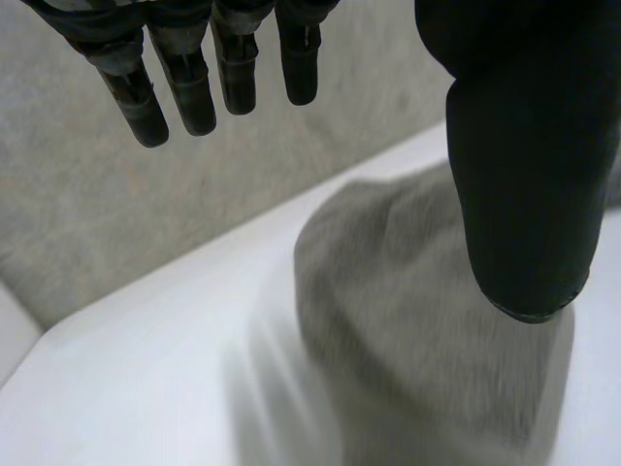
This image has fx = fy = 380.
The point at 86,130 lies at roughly 24.0 inches from the camera.
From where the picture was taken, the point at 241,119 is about 26.7 inches away.
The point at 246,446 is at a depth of 8.8 inches.
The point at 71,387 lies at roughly 15.5 inches from the camera.
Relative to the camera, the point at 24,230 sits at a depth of 24.2 inches.
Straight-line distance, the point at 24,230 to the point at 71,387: 13.9 inches.
